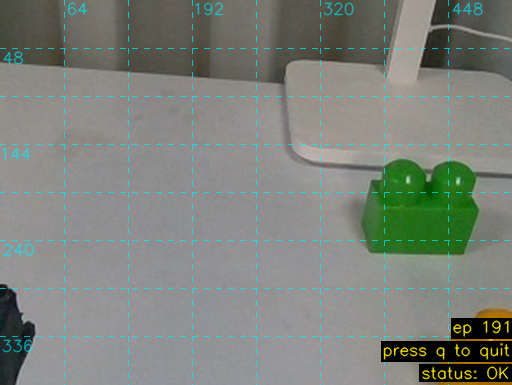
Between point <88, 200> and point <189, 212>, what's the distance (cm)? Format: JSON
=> {"result_cm": 7.2}
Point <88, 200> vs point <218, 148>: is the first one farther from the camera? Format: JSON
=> {"result": false}
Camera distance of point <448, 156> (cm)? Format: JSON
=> {"result_cm": 50.9}
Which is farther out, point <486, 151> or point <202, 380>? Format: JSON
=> {"result": "point <486, 151>"}
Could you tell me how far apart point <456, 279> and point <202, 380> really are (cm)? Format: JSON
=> {"result_cm": 17.7}
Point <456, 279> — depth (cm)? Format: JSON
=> {"result_cm": 41.7}
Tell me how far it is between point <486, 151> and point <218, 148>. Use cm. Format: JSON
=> {"result_cm": 21.0}
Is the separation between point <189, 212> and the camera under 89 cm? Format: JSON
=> {"result": true}
